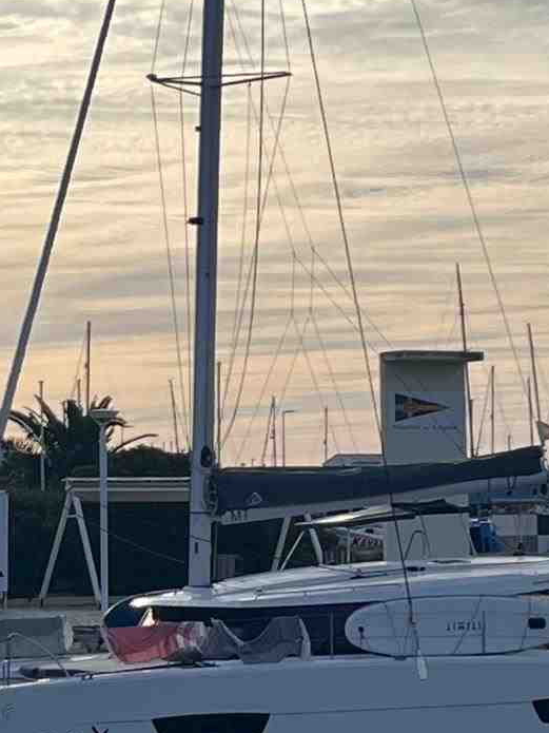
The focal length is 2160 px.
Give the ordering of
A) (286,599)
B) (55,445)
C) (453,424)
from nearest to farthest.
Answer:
1. (286,599)
2. (453,424)
3. (55,445)

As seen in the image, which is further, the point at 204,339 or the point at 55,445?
the point at 55,445

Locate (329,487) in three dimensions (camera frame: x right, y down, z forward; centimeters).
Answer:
(76, 168, 3038)

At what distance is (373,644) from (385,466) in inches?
124

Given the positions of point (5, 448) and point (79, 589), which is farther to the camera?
point (5, 448)

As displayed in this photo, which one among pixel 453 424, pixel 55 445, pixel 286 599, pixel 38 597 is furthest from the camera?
pixel 55 445

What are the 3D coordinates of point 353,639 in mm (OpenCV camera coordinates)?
(1047, 3612, 29085)

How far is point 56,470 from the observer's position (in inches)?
2537

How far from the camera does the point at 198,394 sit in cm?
3059

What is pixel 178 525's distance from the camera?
5741 cm

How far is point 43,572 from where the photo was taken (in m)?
55.9

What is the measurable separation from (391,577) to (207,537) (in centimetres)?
265

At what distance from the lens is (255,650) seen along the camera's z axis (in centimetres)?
2903

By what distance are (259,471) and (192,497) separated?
3.40 feet

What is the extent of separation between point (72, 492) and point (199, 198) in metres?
9.09

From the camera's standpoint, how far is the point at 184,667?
1122 inches

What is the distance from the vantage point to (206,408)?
100 ft

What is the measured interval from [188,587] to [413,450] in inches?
454

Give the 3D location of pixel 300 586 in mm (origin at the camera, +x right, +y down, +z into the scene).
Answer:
(367, 3075, 30618)

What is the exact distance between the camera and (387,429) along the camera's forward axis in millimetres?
41205

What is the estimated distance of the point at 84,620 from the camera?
4407 cm

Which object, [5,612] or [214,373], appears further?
[5,612]

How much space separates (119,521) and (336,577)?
85.8 feet
